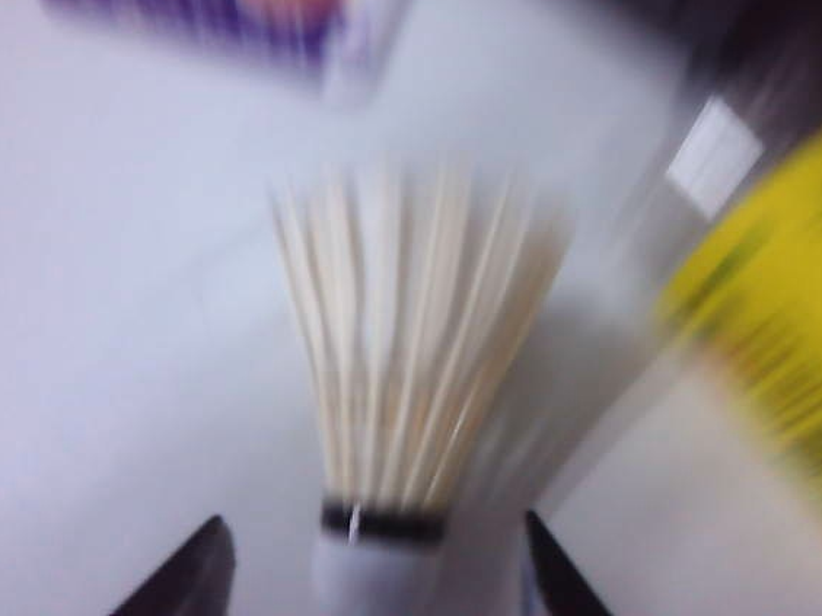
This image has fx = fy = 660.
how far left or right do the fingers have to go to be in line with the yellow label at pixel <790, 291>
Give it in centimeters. 7.8 centimeters to the right.
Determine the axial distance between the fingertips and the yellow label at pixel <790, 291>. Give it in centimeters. 5.1 centimeters.
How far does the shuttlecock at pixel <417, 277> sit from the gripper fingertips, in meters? 0.046 meters.
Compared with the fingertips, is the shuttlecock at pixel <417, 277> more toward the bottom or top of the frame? Top.
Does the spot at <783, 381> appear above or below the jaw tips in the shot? Above.
